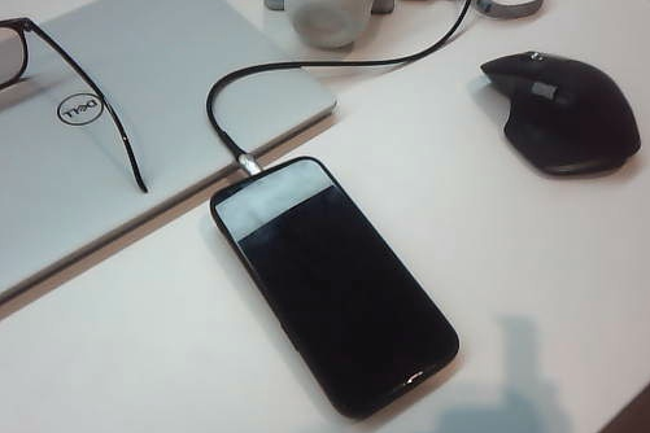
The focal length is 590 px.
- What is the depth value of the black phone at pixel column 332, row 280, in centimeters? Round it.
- 34 centimeters
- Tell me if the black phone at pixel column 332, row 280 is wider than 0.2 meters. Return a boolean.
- False
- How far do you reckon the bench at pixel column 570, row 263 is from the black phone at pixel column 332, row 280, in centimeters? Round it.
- 15 centimeters
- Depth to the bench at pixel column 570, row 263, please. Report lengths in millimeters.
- 369 millimeters
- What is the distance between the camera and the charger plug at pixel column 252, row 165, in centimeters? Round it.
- 38 centimeters
